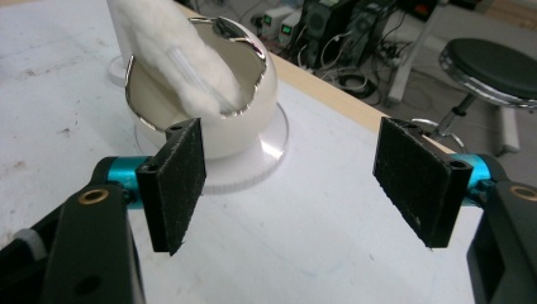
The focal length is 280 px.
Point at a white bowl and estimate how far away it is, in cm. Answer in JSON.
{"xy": [229, 133], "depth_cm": 21.6}
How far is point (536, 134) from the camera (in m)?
1.492
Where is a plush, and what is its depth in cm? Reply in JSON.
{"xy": [166, 43], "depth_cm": 17.0}
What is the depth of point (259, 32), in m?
1.812
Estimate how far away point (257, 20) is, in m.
1.900
